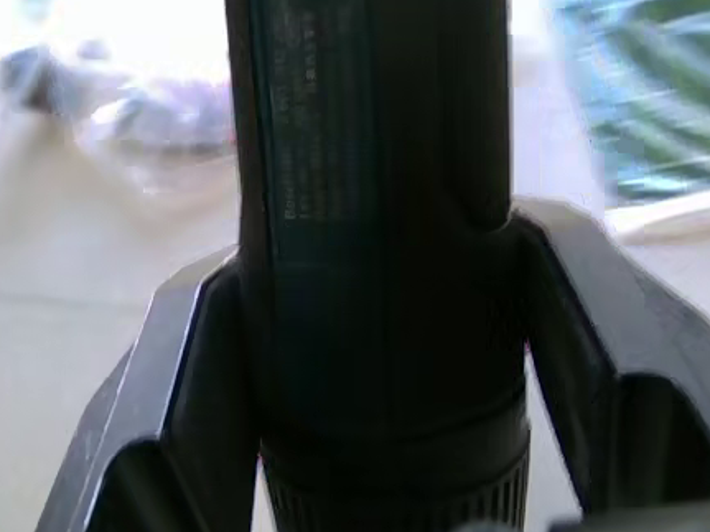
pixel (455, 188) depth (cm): 6.9
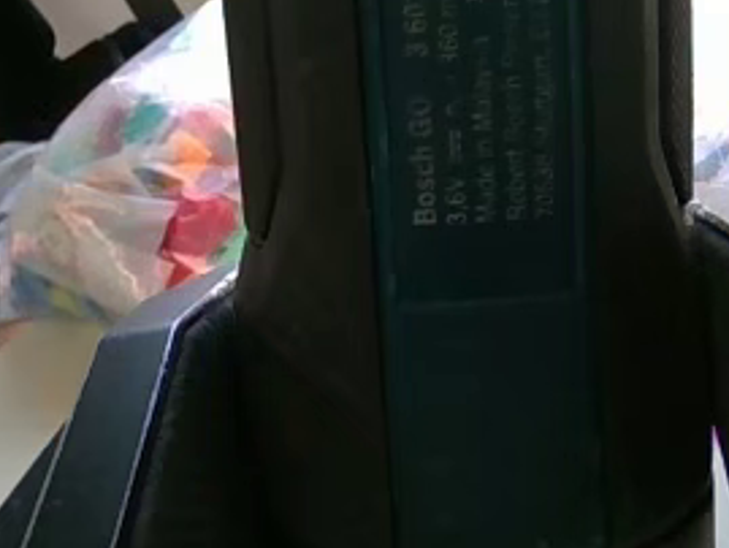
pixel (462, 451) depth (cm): 7.5
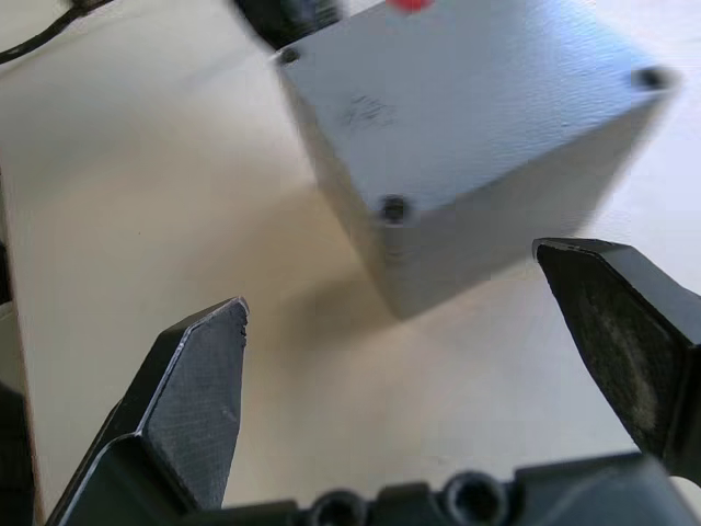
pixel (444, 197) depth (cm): 9.2
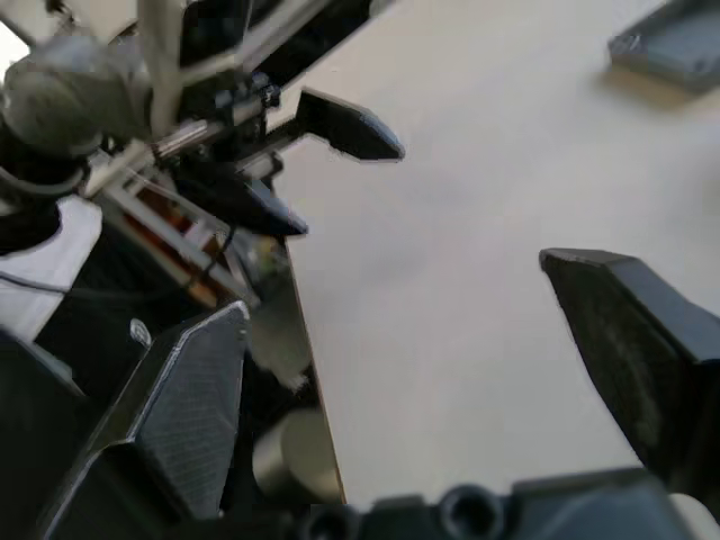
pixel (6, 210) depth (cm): 29.7
